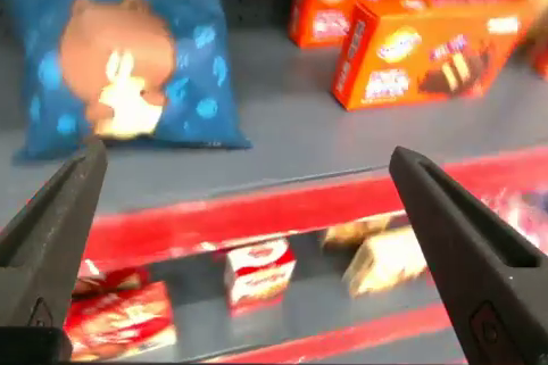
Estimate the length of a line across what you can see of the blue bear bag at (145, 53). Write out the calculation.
Actual size ~ 15.9 cm
Opposite edges: (26, 60), (227, 49)
Size in pixels = sqrt((227 - 26)**2 + (60 - 49)**2) = 201 px
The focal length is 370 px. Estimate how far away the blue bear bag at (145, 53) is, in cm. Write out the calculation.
Depth = focal length * actual size / size in pixels = 370 * 15.9 / 201 = 29.3 cm
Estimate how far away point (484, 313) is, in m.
0.079
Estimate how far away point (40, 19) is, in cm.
28.0
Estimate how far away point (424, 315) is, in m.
0.694
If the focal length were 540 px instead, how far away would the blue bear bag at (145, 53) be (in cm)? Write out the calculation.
Depth = focal length * actual size / size in pixels = 540 * 15.9 / 201 = 42.7 cm
